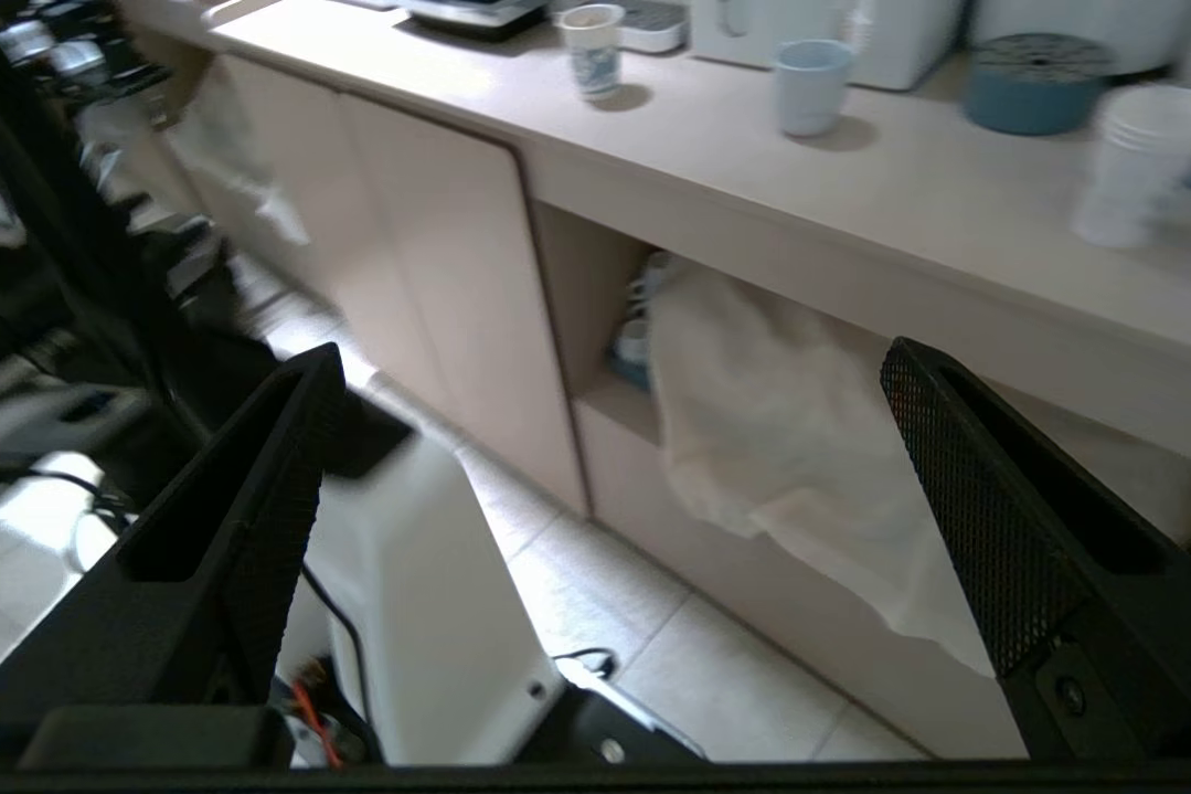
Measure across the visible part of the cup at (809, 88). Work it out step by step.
Real span ≈ 6.7 cm
Endpoints: (776, 88), (847, 88)
Span in pixels = 847 − 776 = 71 px
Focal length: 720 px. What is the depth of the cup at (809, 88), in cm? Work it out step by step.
Depth = focal length × real span / span in pixels = 720 × 6.7 / 71 = 67.9 cm
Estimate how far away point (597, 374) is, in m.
1.222
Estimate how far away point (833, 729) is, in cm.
116.7
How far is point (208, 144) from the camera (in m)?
2.058
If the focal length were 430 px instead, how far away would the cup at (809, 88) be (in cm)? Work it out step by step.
Depth = focal length × real span / span in pixels = 430 × 6.7 / 71 = 40.6 cm
